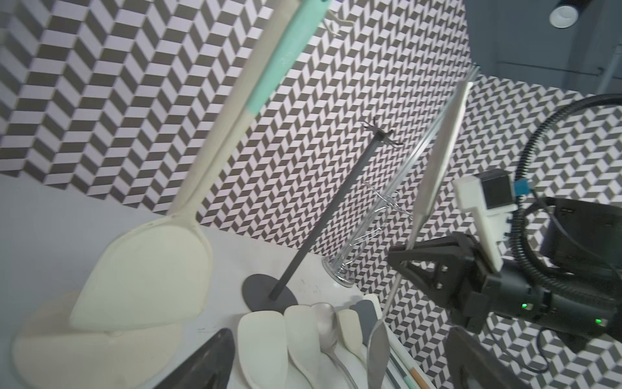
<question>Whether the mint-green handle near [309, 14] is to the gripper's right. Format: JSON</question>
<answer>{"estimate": false}</answer>
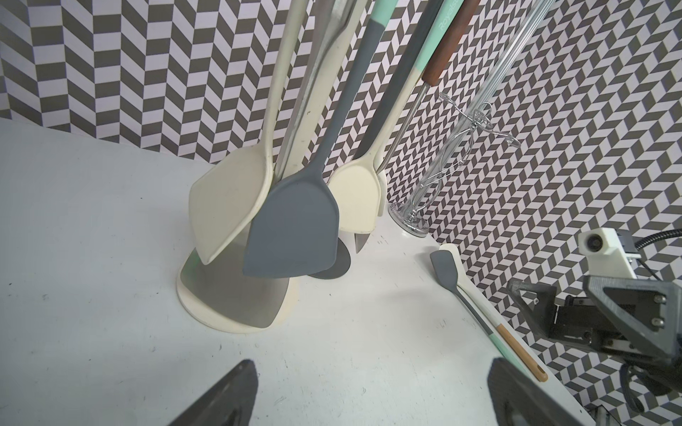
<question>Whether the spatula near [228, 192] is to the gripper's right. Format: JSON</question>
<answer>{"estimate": false}</answer>
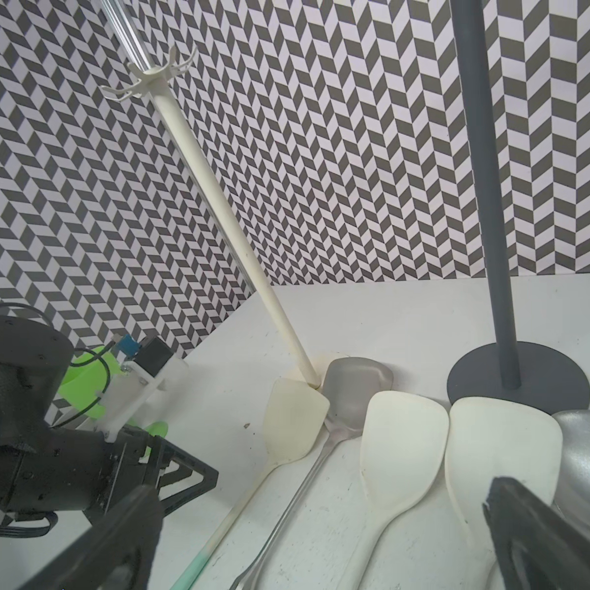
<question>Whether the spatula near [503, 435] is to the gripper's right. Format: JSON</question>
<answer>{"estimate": true}</answer>
